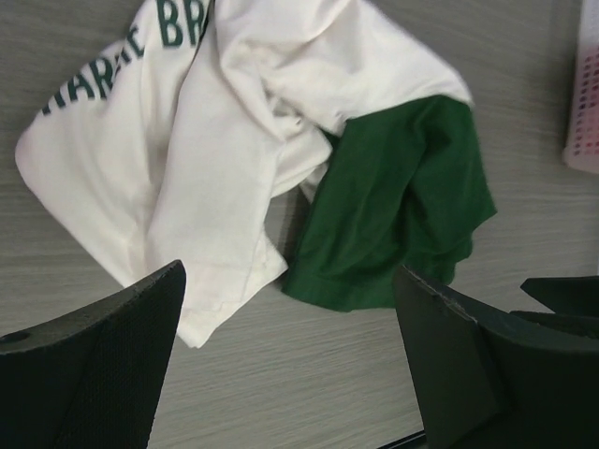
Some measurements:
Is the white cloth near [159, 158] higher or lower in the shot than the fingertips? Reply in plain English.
The white cloth near [159, 158] is higher in the shot.
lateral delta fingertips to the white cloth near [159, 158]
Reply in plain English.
I need to move sideways to line up with the white cloth, and the move is 8.9 centimeters to the left.
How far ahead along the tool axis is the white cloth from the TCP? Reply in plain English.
The fingertips would come level with the white cloth after a forward move of 11.0 centimeters.
